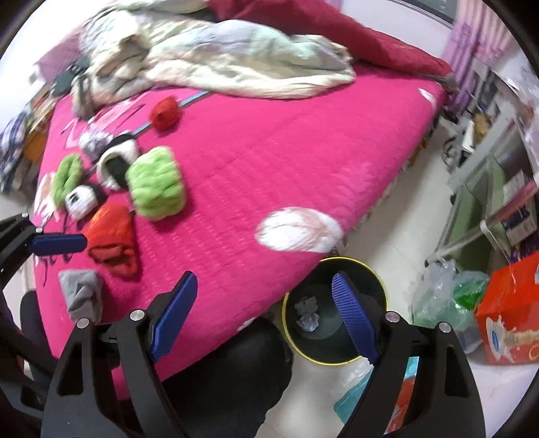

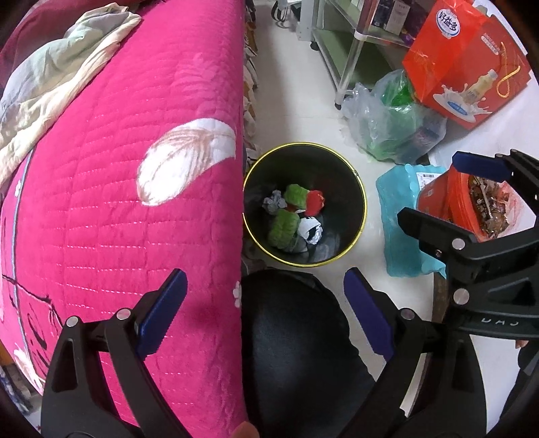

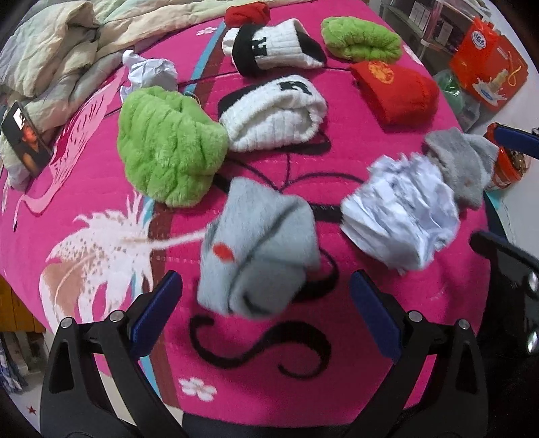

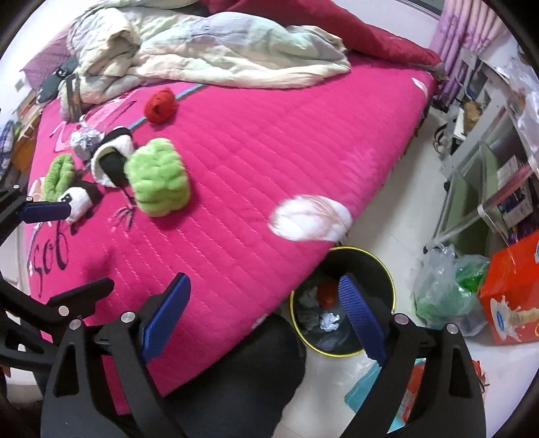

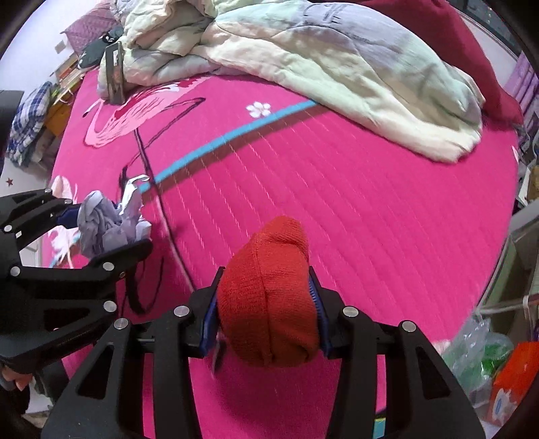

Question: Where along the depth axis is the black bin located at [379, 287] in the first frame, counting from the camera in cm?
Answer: Around 40 cm.

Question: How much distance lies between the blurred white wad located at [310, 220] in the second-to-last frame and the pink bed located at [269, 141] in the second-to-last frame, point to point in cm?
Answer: Close to 11 cm.

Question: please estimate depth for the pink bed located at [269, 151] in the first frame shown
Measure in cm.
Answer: Looks like 26 cm.

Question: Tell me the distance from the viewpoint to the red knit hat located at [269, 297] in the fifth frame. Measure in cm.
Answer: The red knit hat located at [269, 297] in the fifth frame sits about 7 cm away.

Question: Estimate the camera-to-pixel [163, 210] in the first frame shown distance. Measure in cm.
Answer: Maybe 20 cm.

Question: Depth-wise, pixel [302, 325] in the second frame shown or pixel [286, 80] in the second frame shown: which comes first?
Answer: Pixel [302, 325] in the second frame shown is in front.

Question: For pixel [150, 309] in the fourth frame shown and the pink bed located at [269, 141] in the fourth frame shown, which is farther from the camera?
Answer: The pink bed located at [269, 141] in the fourth frame shown is more distant.

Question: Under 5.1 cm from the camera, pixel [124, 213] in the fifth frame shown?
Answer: nope

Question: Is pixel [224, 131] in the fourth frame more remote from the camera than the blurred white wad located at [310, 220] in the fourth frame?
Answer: yep

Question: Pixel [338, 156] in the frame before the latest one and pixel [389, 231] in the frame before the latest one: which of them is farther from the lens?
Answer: The more distant is pixel [389, 231] in the frame before the latest one.

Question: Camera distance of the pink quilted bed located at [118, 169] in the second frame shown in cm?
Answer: I'd estimate 14 cm.

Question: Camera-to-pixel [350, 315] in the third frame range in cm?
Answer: Pixel [350, 315] in the third frame sits about 11 cm away.

